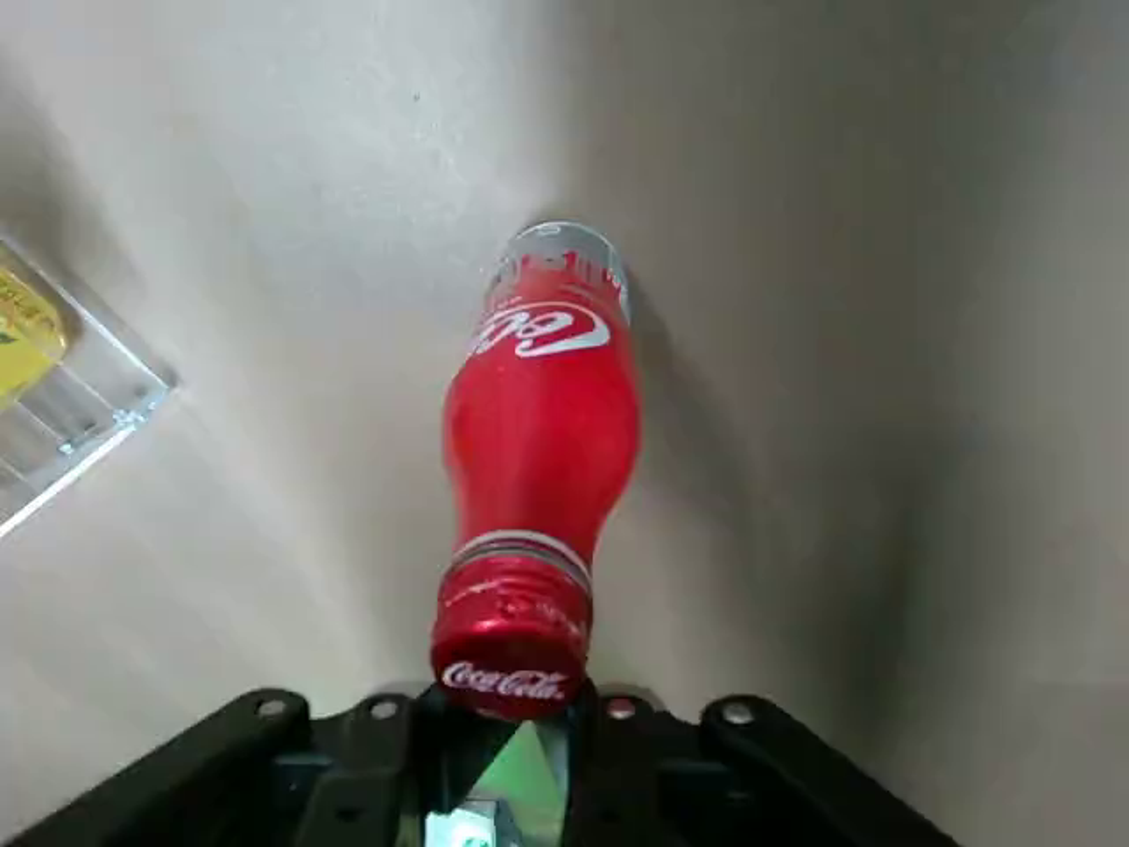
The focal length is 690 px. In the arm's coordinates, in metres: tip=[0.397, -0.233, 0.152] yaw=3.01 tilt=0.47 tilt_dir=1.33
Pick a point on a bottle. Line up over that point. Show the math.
Bottle: at (542, 397)
Spot straight below the gripper: (573, 342)
Offset right in the image ≈ 0.001 m
Offset up in the image ≈ 0.051 m, ignoring height (the point only appears below the landing spot because of the viewpoint)
Image right, in the arm's axes = (cos(yaw), sin(yaw)) = (cos(3.01), sin(3.01)) = (-0.991, 0.131)
Image up, in the arm's axes = (-sin(yaw), cos(yaw)) = (-0.131, -0.991)
Move = offset right × image right + offset up × image up = 0.001 × (-0.991, 0.131) + 0.051 × (-0.131, -0.991) = (-0.008, -0.050) m
Target = tip + move = (0.397, -0.233) + (-0.008, -0.050) = (0.389, -0.283) m
Length of the move = √((-0.008)² + (-0.050)²) = 0.051 m
Already lined up (within 0.02 m)? 0.051 ≥ 0.02, so no
